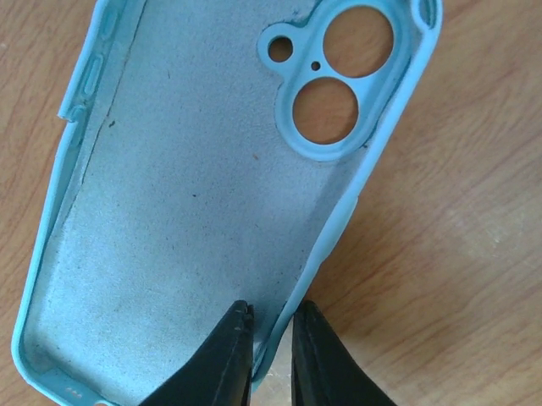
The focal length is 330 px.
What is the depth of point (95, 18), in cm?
8.7
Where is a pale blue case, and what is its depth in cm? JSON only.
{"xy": [85, 355], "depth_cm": 11.1}
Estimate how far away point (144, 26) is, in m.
0.088
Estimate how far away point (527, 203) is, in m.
0.079
